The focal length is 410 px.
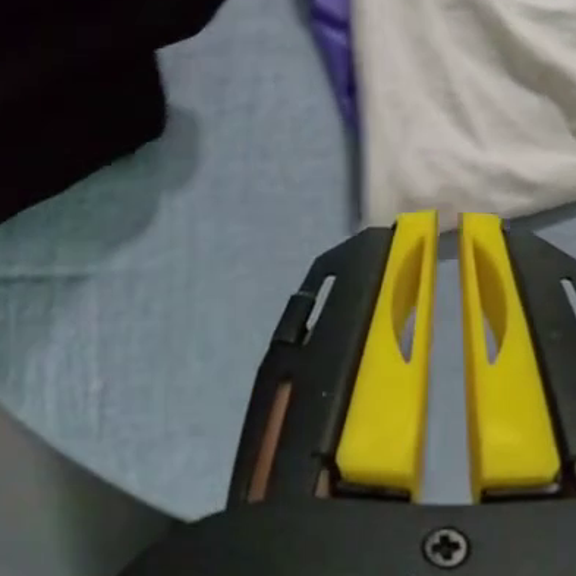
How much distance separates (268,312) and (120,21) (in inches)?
5.88

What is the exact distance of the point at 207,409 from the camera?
0.214m

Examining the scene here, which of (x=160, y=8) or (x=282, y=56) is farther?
(x=282, y=56)

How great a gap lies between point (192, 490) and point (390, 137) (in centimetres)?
20.8

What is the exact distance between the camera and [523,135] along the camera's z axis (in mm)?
197

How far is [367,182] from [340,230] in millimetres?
34

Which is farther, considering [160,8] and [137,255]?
[137,255]

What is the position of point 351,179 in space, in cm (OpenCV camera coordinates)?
(3.2, -5.7, 21.4)

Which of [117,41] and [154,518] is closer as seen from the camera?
[117,41]

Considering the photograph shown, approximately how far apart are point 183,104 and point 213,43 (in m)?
0.043

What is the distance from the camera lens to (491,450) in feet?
0.202

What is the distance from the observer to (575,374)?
0.210 ft

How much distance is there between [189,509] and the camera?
21.3 centimetres

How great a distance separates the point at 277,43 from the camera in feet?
0.730

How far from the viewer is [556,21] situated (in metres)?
0.192

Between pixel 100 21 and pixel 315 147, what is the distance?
0.125m

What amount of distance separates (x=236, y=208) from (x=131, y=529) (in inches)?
7.42

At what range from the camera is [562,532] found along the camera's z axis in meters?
0.043

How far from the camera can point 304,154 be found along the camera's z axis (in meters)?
0.217

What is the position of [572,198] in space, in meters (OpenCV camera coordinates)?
(0.161, -0.050, 0.194)

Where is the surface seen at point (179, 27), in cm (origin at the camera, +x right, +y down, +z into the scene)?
(-5.7, -11.1, 16.5)
